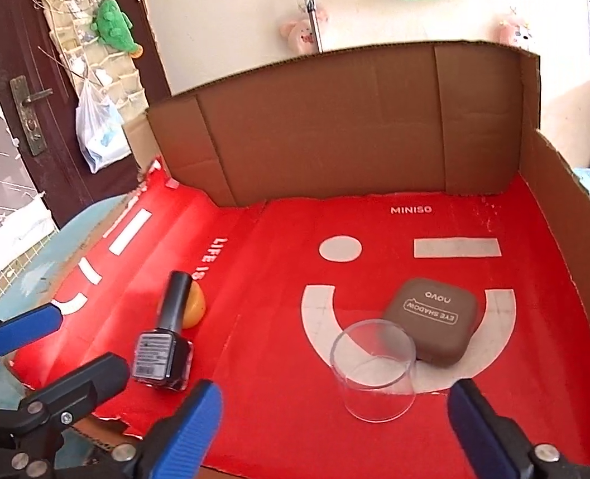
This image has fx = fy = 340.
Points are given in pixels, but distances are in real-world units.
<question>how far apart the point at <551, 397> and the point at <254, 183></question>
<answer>30.5 centimeters</answer>
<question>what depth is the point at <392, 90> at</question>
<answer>24.5 centimeters</answer>
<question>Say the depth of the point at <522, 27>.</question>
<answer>82.9 centimeters</answer>
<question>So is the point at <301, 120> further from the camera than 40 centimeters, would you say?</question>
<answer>no</answer>
